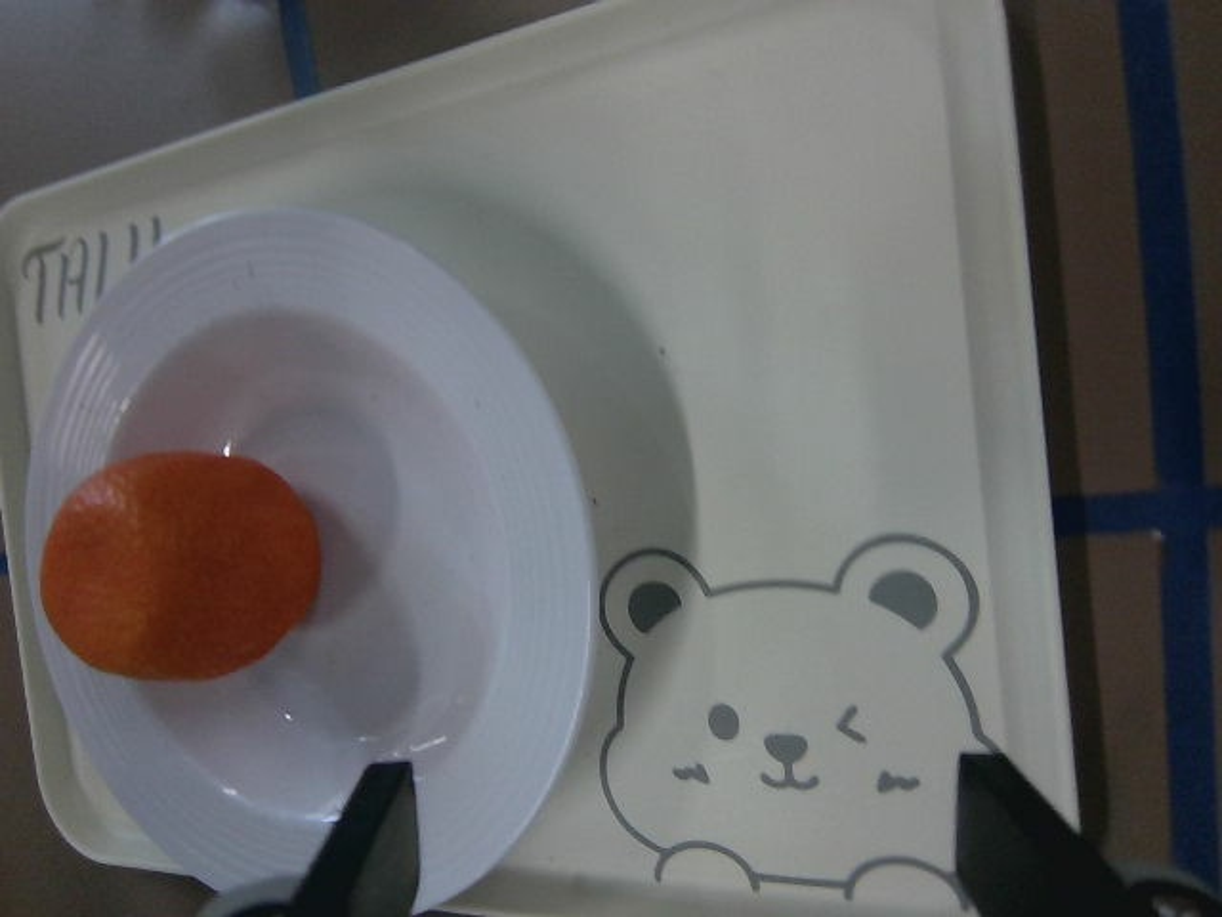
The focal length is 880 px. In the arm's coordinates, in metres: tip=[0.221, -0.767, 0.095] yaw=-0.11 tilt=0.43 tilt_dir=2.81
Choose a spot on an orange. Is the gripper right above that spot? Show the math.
Orange: at (184, 554)
Going straight down, the gripper lands at: (791, 675)
Offset right in the image: about -0.155 m
Offset up in the image: about 0.034 m
Image right, in the arm's axes = (cos(yaw), sin(yaw)) = (cos(-0.11), sin(-0.11)) = (0.994, -0.110)
Image up, in the arm's axes = (-sin(yaw), cos(yaw)) = (0.110, 0.994)
Move = offset right * image right + offset up * image up = -0.155 * (0.994, -0.110) + 0.034 * (0.110, 0.994) = (-0.150, 0.051) m
New position = tip + move = (0.221, -0.767) + (-0.150, 0.051) = (0.071, -0.716) m
Distance to move = sqrt((-0.150)^2 + 0.051^2) = 0.158 m
Lined up (within 0.02 m)? 0.158 >= 0.02, so no
